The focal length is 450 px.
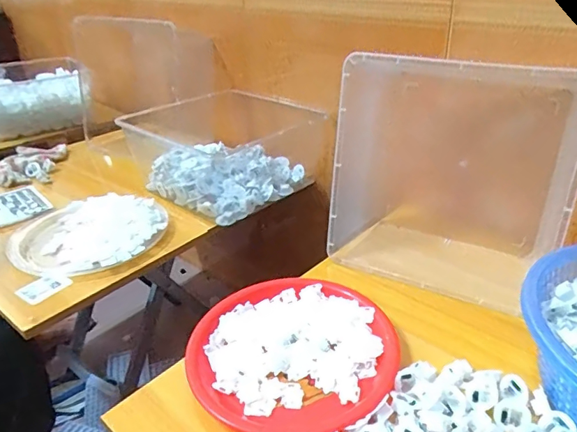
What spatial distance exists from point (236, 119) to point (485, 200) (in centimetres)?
70.5

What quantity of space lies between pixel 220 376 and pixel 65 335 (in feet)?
3.13

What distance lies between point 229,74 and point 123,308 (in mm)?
690

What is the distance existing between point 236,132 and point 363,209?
61.7cm

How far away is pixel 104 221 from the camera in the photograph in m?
0.78

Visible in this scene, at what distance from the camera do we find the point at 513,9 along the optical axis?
60.8 centimetres

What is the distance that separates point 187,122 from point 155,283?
0.39 meters

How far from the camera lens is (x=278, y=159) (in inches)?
38.56

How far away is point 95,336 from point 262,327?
3.020ft

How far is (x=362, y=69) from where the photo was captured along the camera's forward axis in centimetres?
58.4

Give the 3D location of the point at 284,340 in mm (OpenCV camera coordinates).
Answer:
(-4, 145, 527)

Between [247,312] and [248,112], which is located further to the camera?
[248,112]

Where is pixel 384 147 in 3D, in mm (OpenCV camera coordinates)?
(161, -115, 748)

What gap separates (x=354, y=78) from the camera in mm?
588

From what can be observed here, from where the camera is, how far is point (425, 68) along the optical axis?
66.2cm

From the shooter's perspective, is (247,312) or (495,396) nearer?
(495,396)

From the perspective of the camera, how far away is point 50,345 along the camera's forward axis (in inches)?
49.23

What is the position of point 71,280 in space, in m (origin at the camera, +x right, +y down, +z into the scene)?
(-0.309, 0.092, 0.669)

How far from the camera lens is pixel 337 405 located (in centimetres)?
45.4

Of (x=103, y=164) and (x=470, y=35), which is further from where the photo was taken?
(x=103, y=164)

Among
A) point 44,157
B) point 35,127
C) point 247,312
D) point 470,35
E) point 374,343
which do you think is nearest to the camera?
point 374,343

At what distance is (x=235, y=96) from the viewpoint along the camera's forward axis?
108.6 cm

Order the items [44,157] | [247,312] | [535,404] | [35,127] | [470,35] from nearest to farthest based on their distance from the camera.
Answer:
[535,404], [247,312], [470,35], [44,157], [35,127]
